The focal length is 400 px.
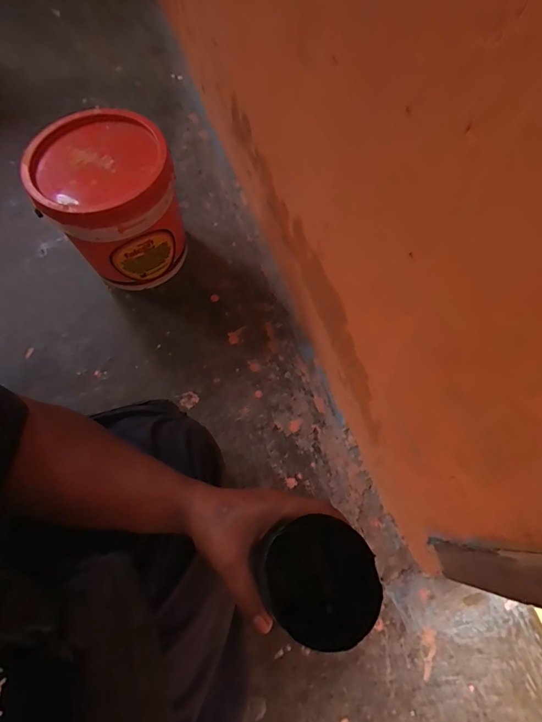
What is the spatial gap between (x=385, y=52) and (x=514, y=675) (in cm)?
64.7

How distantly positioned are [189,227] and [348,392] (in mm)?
429

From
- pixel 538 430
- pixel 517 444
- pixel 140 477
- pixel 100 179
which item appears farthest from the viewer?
pixel 100 179

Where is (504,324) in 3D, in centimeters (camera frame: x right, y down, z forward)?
(12.9, -2.0, 21.8)

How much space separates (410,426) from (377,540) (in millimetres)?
228

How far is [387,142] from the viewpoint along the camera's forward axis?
267 mm

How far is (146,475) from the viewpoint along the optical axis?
1.223 ft

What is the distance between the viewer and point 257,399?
60.7cm

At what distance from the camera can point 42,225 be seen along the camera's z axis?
2.368 ft

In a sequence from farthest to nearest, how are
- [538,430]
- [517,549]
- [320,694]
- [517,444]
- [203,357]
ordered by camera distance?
[203,357] → [320,694] → [517,549] → [517,444] → [538,430]

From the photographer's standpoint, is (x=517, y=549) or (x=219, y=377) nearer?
(x=517, y=549)

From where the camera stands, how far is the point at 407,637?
490 millimetres

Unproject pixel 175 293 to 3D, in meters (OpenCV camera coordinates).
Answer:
(-0.163, -0.116, 0.676)

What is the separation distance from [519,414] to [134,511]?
1.043ft

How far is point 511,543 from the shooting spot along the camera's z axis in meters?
0.291

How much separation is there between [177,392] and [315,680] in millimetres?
412

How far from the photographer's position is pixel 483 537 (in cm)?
32.6

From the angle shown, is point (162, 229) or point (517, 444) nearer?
point (517, 444)

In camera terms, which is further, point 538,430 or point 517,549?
point 517,549

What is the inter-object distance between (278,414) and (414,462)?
0.232 meters

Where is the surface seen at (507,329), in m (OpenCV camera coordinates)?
(0.129, -0.017, 0.217)

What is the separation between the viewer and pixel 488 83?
0.179 meters

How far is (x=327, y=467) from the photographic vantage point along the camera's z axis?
570 millimetres
